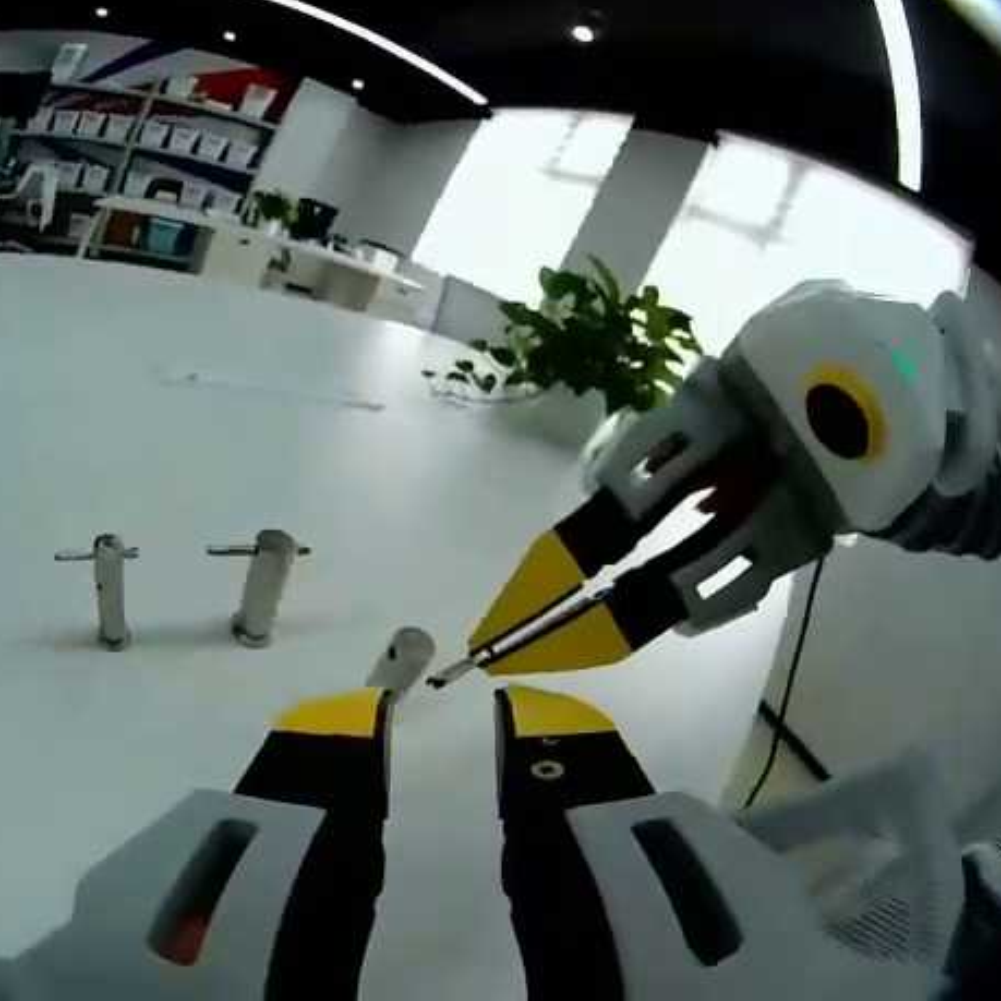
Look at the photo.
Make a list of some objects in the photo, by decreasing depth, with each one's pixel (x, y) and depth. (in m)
white storage bin: [193, 195], 3.560 m
white storage bin: [210, 147], 3.342 m
white desk: [234, 251], 2.291 m
green potted plant: [592, 350], 0.757 m

